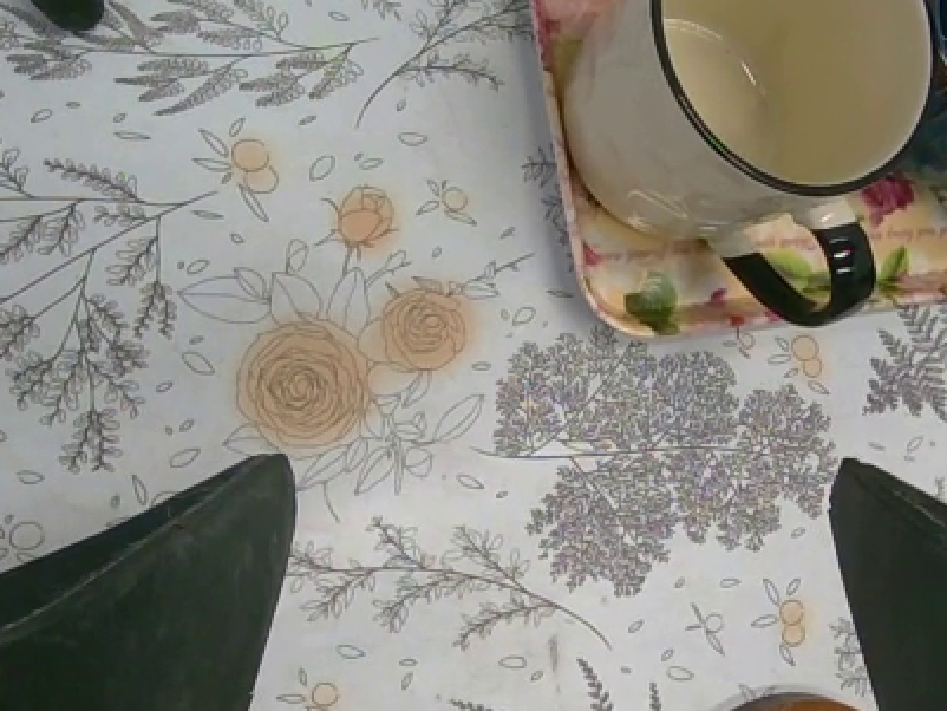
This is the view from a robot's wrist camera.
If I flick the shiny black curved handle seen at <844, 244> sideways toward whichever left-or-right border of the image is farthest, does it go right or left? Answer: left
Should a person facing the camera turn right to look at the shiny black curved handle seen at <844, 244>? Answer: no
